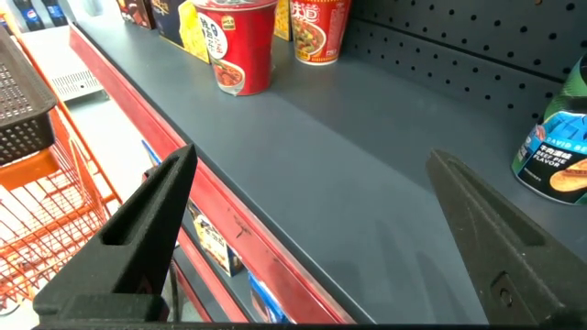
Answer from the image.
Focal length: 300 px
The green can located at [559, 150] is at a depth of 23 cm.
The distance from the camera to pixel [243, 38] minus the distance to pixel [457, 315] comes out to 14 cm.
In the real scene, the green can located at [559, 150] and pixel [454, 183] are separated by 20 cm, point to point.
The segment joining pixel [504, 144] and pixel [243, 38] has a length of 29 cm.
Between pixel [504, 144] and pixel [454, 183], the object deeper in the scene is pixel [504, 144].
Pixel [542, 212] lies at roughly 25 cm from the camera.
Judging by eye, pixel [271, 137] is 29 cm from the camera.
From the lens, pixel [334, 205] is about 24 cm away.
